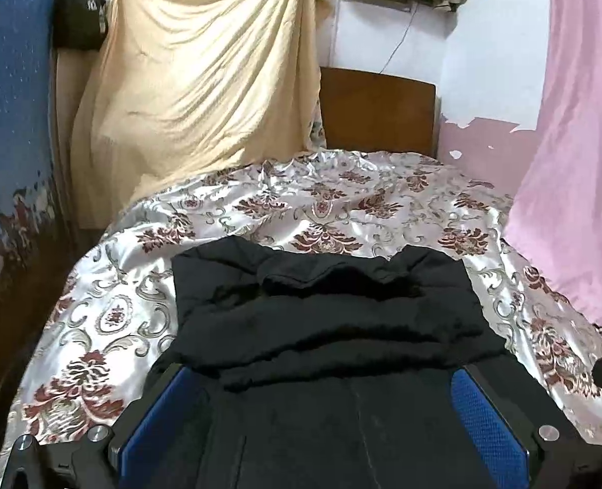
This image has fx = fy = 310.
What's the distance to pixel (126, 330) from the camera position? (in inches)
15.1 in

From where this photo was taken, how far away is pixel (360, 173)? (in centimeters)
136.0 cm

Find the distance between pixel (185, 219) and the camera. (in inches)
26.0 in

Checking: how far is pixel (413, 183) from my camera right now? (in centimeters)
108.9 cm

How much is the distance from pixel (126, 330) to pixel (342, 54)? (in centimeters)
174.2 cm

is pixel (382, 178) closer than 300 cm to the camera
yep

